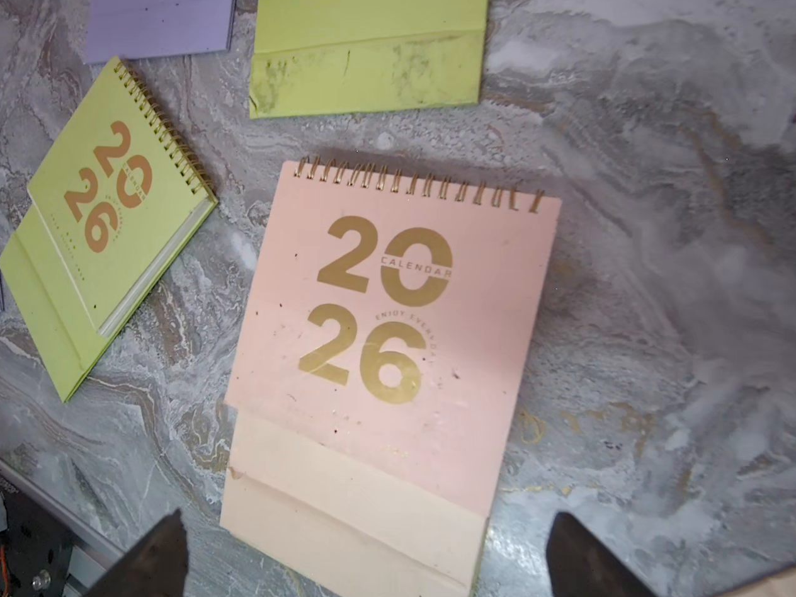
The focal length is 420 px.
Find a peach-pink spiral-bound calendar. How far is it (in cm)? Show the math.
Pixel: (391, 306)
Opposite edges: (327, 586), (422, 176)
Apparent size = sqrt((422 - 327)^2 + (586 - 176)^2) = 421 px
Real size: about 21.6 cm
Depth = focal length * real size / apparent size = 420 * 21.6 / 421 = 21.5 cm
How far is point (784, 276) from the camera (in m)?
0.178
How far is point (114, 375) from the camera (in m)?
0.332
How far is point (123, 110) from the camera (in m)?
0.322
